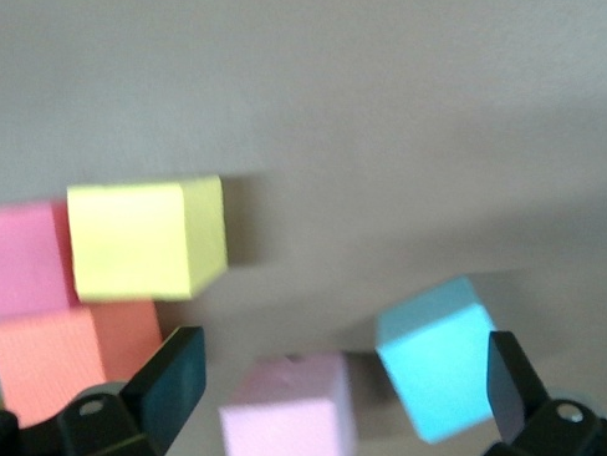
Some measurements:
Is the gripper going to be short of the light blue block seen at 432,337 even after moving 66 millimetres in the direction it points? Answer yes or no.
Yes

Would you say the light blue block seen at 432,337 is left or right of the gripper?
Right

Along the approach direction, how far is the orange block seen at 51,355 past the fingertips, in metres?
~0.091 metres

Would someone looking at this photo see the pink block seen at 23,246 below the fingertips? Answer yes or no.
No

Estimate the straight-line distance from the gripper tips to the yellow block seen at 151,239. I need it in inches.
~5.7 inches

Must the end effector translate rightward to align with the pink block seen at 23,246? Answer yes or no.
No

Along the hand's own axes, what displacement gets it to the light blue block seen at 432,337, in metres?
Right 0.040 metres / down 0.033 metres / forward 0.090 metres

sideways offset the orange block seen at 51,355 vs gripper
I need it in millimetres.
Left 166 millimetres

